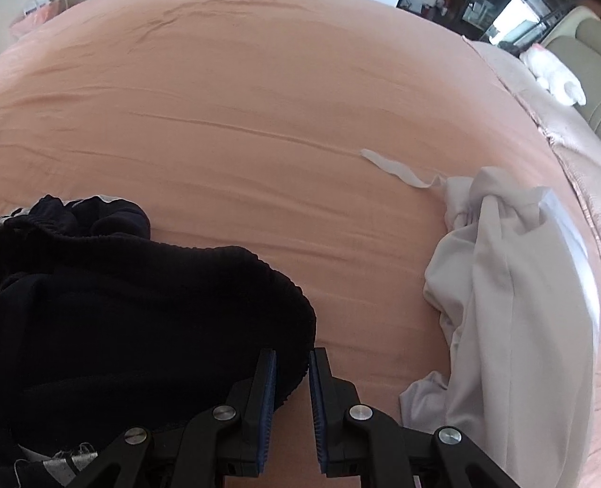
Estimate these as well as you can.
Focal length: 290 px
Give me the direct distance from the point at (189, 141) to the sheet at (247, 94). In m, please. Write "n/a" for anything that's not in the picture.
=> 0.09 meters
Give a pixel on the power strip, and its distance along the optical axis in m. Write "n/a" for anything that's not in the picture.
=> n/a
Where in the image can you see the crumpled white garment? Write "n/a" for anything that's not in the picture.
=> (506, 292)
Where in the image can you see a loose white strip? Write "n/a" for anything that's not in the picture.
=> (388, 167)
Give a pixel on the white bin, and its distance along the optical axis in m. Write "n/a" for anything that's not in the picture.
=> n/a
